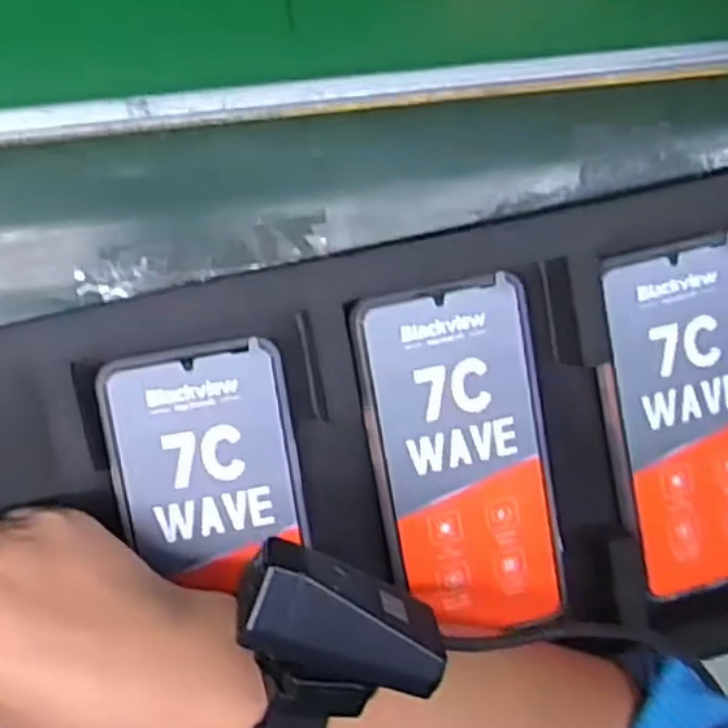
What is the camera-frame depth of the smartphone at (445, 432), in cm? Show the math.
Edge pixels: (434, 290), (484, 636)
Real size across the line of sight ~ 15.6 cm
Size in the image = sqrt((484 - 434)**2 + (636 - 290)**2) = 350 px
Focal length ~ 820 px
Distance from the camera = focal length * real size / size in the image = 820 * 15.6 / 350 = 36.5 cm
